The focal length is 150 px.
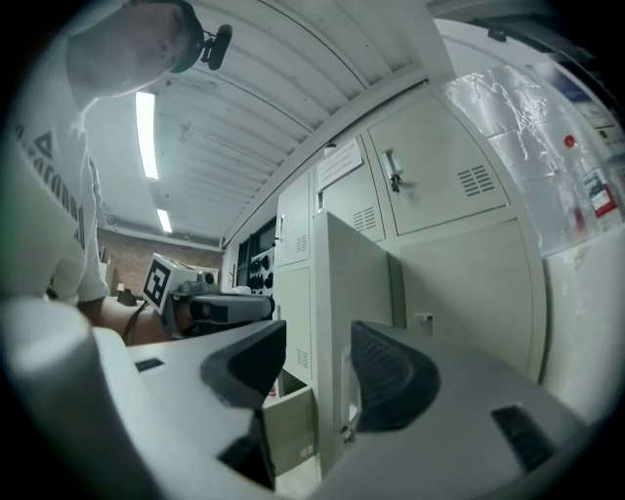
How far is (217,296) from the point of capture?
0.540 ft

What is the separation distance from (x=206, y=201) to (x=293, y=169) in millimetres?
2107

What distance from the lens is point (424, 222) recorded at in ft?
0.941

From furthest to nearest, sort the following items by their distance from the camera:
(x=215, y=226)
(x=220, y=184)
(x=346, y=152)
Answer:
(x=215, y=226), (x=220, y=184), (x=346, y=152)

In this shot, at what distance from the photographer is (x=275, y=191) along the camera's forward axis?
2101mm

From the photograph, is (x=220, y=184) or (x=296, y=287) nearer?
(x=296, y=287)

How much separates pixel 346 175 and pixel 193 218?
4.137m

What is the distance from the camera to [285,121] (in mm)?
1275

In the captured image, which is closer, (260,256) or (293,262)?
(293,262)

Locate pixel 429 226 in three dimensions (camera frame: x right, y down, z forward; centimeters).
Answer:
(24.9, -4.9, 27.7)

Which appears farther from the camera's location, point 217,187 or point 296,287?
point 217,187

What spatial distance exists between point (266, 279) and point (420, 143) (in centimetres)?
253.8

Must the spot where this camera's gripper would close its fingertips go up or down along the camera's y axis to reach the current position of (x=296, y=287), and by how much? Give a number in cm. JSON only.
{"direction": "down", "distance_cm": 10.7}

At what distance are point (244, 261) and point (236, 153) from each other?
2843 millimetres

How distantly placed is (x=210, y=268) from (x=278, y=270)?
15.814ft

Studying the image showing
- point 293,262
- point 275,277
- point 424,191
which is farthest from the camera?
point 275,277

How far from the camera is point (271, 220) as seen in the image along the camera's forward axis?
284.9cm

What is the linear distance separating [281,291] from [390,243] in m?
0.517

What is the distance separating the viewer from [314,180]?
2.057ft

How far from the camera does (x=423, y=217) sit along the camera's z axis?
0.951 feet

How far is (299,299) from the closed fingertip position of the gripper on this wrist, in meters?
0.480

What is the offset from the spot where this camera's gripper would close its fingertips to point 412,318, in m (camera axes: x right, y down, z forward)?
(0.213, 0.098, 0.159)

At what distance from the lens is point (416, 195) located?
30.6cm

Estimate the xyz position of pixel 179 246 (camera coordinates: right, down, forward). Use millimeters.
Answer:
(-4426, -57, 3744)

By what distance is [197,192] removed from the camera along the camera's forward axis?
2222 millimetres

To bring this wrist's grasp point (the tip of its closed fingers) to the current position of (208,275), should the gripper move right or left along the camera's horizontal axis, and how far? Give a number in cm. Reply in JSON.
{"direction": "left", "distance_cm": 16.8}

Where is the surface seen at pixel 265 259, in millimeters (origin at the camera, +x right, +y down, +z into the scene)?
(-975, 208, 2714)
